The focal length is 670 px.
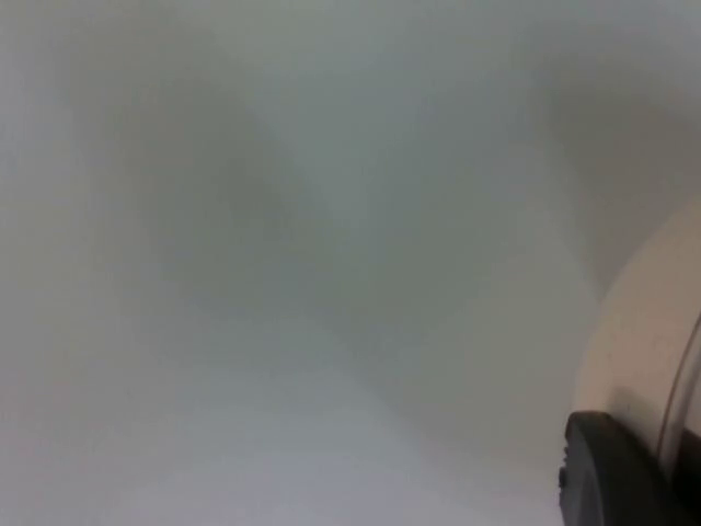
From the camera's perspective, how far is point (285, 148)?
22.8 cm

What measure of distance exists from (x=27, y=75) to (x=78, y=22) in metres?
0.03

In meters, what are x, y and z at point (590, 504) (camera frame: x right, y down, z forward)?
(0.036, 0.035, 0.102)

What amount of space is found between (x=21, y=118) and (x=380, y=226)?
128mm

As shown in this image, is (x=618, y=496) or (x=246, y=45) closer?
(x=618, y=496)

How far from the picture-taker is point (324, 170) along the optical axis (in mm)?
228

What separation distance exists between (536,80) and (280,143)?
0.09 metres

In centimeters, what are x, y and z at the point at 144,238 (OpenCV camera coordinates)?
(-7.3, -1.3, 23.3)

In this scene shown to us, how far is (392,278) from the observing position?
0.756ft

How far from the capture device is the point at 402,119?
226 mm

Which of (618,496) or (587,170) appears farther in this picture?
(587,170)

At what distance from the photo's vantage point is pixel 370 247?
0.23 meters

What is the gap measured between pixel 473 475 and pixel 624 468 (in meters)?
0.15

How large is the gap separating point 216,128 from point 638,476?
178 mm

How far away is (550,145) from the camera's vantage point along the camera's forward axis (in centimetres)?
22.4

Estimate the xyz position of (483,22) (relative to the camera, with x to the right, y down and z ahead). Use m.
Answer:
(0.042, -0.083, 0.222)

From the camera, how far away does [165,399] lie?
0.24 metres

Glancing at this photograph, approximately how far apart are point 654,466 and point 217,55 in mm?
186

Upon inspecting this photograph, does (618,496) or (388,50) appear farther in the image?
(388,50)

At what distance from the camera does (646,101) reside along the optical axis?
0.22m

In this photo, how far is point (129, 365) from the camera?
0.24m
